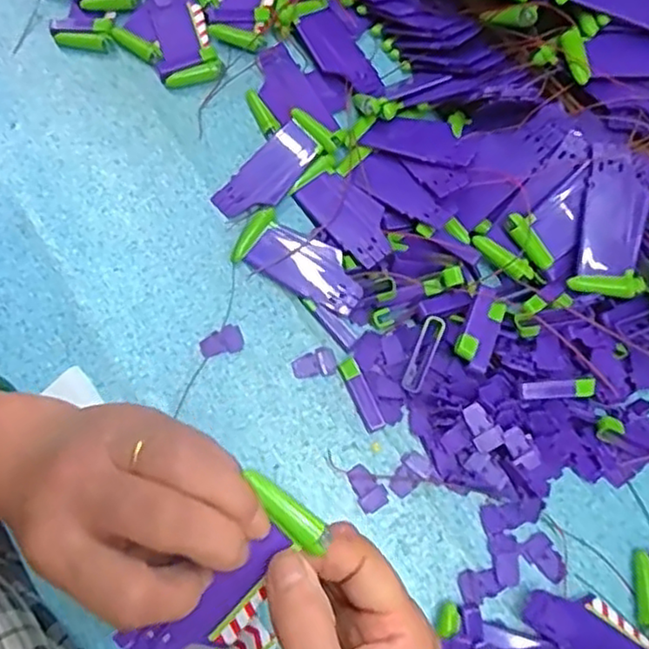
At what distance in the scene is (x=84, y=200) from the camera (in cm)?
43.9

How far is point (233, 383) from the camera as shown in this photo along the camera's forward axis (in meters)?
0.413

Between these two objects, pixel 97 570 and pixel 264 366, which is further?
pixel 264 366

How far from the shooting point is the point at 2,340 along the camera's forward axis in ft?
1.351

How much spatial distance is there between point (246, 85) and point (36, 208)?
0.171 m

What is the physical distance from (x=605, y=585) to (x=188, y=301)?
0.971ft

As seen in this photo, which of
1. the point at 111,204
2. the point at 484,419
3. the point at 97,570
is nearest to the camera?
the point at 97,570

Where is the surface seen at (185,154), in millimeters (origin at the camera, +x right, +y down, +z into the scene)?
(-99, -122, 454)

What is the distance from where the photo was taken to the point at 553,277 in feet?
1.365

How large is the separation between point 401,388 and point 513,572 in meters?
0.117

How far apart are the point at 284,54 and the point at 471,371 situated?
25.9 centimetres

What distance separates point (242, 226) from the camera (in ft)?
1.433

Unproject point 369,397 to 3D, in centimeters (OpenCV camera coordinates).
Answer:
(2.6, 4.2, 40.5)

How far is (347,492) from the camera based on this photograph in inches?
15.75

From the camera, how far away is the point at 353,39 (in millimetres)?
481

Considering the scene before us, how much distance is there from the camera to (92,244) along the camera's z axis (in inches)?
16.98

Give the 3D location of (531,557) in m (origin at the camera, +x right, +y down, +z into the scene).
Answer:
(0.117, 0.131, 0.399)

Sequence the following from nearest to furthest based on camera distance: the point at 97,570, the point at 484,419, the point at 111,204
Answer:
1. the point at 97,570
2. the point at 484,419
3. the point at 111,204

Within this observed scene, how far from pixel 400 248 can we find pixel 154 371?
17.3 centimetres

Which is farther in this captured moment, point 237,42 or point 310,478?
point 237,42

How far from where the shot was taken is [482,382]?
400 mm

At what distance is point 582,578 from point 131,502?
0.282 metres
